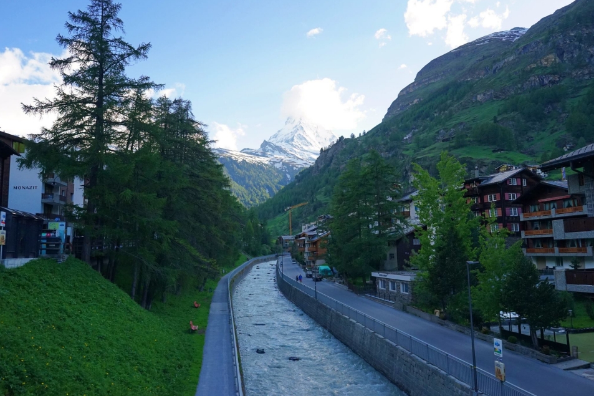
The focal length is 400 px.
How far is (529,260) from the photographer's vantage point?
84.0ft

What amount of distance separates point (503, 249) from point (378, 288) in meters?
22.6

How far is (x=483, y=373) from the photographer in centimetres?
1907

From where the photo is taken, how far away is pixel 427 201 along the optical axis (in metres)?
40.1

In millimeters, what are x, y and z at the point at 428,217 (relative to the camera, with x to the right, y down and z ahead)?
(13339, 1965, 40417)

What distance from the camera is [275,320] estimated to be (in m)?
46.5

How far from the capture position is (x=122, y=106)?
26.8 meters

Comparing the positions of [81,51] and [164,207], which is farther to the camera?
[164,207]

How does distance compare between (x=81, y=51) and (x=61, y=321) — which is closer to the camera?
(x=61, y=321)

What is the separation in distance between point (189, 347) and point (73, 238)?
549 inches

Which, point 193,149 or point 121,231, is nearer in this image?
point 121,231

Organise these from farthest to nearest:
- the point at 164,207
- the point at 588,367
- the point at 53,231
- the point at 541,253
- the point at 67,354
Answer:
the point at 541,253 > the point at 164,207 > the point at 53,231 > the point at 588,367 > the point at 67,354

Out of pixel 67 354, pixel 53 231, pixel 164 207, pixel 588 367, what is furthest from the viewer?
pixel 164 207

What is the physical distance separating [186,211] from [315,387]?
18950mm

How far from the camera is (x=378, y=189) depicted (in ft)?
186

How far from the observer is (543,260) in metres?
51.1

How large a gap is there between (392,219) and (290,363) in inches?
1225

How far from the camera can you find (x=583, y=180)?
25.9 metres

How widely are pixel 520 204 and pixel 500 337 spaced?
134 feet

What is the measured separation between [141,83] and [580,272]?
1272 inches

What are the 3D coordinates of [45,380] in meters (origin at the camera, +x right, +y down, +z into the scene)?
(-8.32, 6.05, 13.19)

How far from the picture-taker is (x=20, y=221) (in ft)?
81.7

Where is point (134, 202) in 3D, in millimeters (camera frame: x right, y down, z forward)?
(-11012, 343, 27070)
